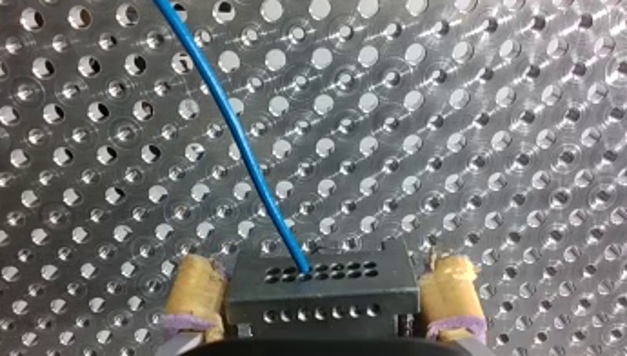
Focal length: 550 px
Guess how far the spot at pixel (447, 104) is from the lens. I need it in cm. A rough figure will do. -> About 26 cm
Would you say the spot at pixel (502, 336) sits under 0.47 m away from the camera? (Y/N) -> Y
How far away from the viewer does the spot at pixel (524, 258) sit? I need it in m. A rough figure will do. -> About 0.29 m
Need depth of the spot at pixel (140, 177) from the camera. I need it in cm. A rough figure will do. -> About 26 cm
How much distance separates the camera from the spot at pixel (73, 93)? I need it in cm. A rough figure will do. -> About 25 cm
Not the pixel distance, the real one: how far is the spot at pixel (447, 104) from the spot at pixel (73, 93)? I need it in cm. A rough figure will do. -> About 17 cm
